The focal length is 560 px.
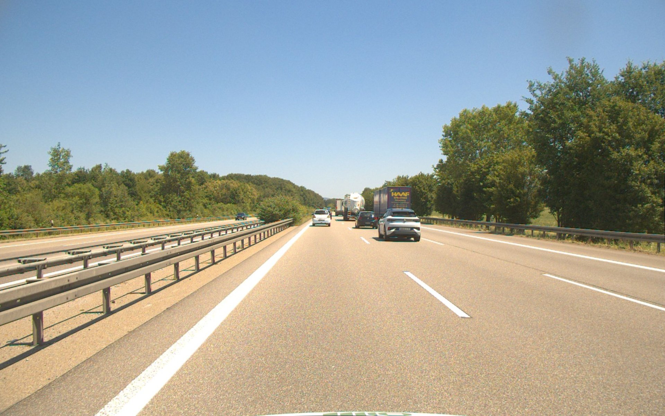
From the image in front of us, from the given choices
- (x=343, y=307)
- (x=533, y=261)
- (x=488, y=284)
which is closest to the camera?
(x=343, y=307)

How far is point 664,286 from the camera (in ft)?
38.9

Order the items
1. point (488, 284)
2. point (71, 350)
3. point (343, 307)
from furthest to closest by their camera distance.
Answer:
1. point (488, 284)
2. point (343, 307)
3. point (71, 350)

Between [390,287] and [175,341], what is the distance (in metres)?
5.55

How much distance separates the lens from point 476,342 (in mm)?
6558

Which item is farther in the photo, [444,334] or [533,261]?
[533,261]

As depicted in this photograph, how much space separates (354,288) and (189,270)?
5339mm

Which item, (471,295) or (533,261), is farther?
(533,261)

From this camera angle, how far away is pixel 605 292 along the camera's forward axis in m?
10.8

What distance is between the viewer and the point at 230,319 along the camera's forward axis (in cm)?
775

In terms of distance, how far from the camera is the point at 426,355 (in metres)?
5.91

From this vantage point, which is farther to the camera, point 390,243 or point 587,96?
point 587,96

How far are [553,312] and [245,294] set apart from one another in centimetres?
537

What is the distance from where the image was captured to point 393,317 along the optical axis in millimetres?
8089

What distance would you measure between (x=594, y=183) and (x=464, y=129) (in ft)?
106

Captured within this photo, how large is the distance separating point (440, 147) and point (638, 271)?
181ft

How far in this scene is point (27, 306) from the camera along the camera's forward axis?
18.0 ft

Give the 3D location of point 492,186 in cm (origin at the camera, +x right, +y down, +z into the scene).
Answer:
(1691, -190, 6130)

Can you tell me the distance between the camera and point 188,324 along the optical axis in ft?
24.3

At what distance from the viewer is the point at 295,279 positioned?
12.3 meters

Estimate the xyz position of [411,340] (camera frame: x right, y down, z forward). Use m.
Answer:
(0.87, 1.52, 6.58)

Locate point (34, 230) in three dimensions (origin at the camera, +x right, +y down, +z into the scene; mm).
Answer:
(-23115, 1872, 42568)

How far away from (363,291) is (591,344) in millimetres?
4730
